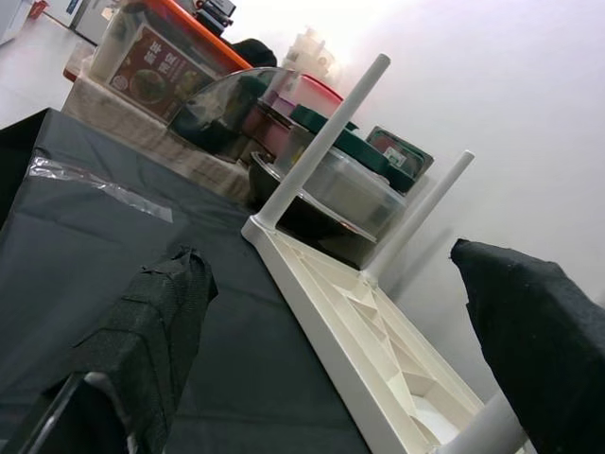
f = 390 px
1. Distance of the spot at pixel (526, 379) relative to the spot at pixel (379, 315)?
A: 63.7 cm
B: 129.6 cm
C: 263.4 cm
A
2. camera to the spot at pixel (243, 193) longer than camera to the spot at pixel (134, 284)?
A: No
B: Yes
B
3. Has the spot at pixel (379, 315) got more than 40 cm of space between it and the camera?
A: Yes
B: No
A
